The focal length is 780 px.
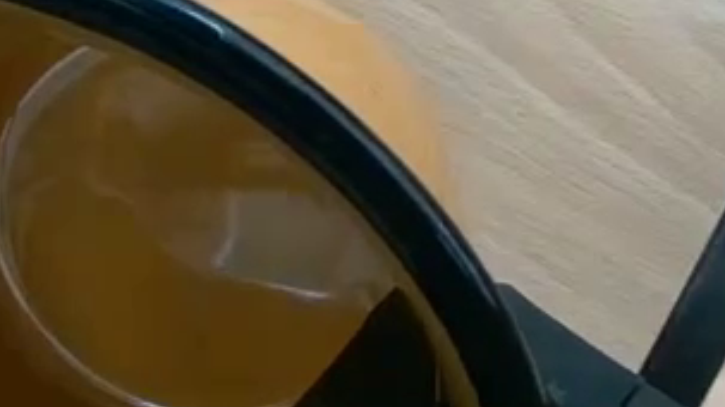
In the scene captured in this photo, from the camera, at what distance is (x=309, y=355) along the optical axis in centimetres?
14.0

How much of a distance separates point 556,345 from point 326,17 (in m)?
0.110

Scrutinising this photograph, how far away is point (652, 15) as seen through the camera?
0.517ft

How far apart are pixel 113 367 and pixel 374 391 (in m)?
0.088

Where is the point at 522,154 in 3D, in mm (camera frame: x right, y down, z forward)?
(34, -10, 163)

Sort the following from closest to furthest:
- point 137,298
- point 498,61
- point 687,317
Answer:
point 687,317 → point 137,298 → point 498,61

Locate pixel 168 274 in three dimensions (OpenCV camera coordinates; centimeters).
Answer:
(-3.5, 1.3, 14.3)

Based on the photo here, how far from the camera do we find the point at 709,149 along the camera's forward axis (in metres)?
0.155

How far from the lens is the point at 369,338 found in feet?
0.284

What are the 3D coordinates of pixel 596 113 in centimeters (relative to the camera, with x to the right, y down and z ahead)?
(4.9, -1.9, 16.0)

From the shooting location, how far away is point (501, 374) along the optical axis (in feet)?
0.242

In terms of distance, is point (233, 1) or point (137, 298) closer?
point (137, 298)

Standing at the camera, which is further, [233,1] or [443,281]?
[233,1]

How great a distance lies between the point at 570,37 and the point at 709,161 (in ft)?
0.125

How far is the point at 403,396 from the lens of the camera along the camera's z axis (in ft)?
0.238

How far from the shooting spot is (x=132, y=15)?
0.070 metres

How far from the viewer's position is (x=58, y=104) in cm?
14.0

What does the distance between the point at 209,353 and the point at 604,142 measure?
0.089 metres

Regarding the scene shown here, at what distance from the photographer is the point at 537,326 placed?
0.090m

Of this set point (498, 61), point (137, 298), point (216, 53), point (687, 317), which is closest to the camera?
point (216, 53)

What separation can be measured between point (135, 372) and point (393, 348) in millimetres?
79

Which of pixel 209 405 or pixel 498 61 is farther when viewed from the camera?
pixel 498 61

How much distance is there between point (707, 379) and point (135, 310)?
0.100 m
